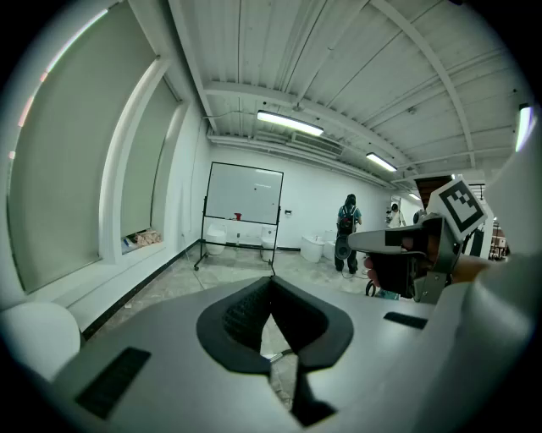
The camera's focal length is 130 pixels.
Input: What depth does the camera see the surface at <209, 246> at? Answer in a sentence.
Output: The distance from the camera to the surface at <209, 246> comes out to 2.55 m.
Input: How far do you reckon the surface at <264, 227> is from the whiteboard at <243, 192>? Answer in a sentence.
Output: The direct distance between the surface at <264, 227> and the whiteboard at <243, 192> works out to 1.26 m.
